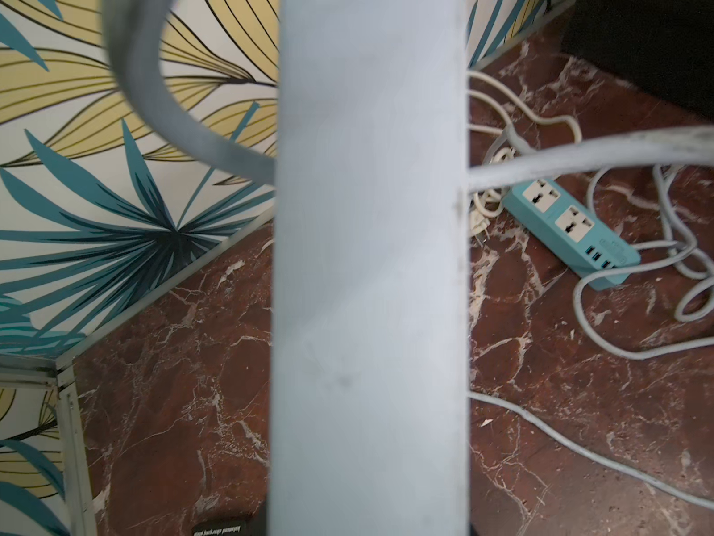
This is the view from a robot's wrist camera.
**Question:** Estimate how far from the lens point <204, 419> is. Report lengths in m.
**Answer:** Roughly 0.405 meters.

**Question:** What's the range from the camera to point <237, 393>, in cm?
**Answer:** It's 41.0 centimeters away.

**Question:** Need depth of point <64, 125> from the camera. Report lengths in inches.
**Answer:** It's about 12.3 inches away.

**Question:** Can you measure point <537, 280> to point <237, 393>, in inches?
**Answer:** approx 16.7 inches

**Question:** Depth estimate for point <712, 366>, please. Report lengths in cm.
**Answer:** I'd estimate 32.3 centimeters.

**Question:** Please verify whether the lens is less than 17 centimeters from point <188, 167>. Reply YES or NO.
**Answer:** NO

